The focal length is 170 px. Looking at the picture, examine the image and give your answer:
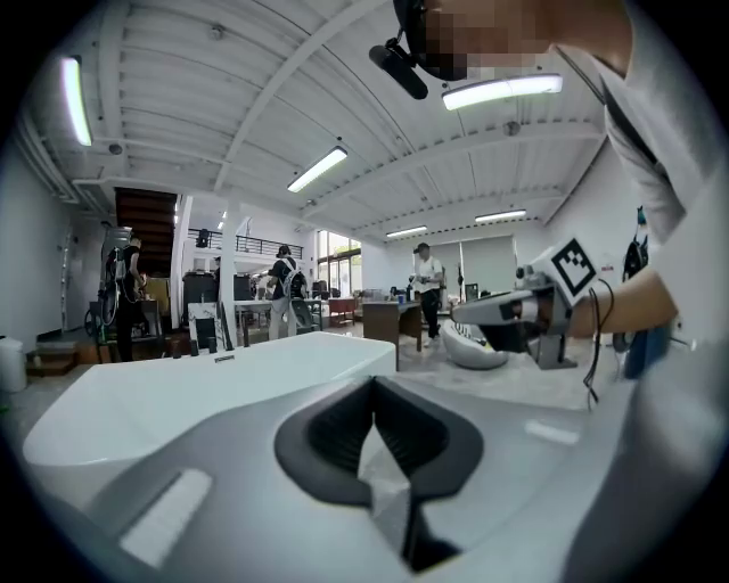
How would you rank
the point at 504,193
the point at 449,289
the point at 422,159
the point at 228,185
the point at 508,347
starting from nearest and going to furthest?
the point at 508,347
the point at 422,159
the point at 228,185
the point at 504,193
the point at 449,289

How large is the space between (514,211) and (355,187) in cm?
325.7

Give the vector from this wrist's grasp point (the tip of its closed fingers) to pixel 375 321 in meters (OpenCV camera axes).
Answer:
(0.075, 0.303, 1.746)

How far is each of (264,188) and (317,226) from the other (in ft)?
4.94

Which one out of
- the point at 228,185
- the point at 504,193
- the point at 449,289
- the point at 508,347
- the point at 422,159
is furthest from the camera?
the point at 449,289

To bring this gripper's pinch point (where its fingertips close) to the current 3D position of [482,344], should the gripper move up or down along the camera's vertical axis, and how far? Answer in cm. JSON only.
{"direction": "down", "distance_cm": 61.2}

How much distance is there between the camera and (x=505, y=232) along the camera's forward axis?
12.869 feet

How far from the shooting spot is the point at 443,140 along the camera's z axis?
1.70 metres

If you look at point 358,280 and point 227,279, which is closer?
point 227,279

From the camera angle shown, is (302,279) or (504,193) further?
(504,193)

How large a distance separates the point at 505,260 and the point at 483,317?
5478 millimetres

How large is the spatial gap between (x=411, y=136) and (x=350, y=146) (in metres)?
0.80

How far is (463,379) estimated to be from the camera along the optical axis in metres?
1.36

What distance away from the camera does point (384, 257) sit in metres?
5.34

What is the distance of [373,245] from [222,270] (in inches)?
158.63

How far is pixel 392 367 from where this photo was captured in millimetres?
861

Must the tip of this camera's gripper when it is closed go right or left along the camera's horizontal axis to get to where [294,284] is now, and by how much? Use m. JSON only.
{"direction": "left", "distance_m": 1.016}

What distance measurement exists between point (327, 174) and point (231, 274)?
2288 mm

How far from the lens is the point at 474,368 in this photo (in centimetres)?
153.9

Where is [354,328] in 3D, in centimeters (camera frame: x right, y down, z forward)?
(-30.6, 93.1, 398.3)

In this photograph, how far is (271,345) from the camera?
3.157ft

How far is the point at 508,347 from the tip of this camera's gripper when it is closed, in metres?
0.20

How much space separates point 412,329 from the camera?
91.07 inches

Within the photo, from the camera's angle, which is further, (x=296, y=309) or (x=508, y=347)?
(x=296, y=309)

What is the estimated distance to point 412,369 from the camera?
66.72 inches

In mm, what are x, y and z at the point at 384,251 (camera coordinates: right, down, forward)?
(526, -1209, 5330)

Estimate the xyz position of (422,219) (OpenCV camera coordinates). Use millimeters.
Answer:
(1295, -1678, 3838)
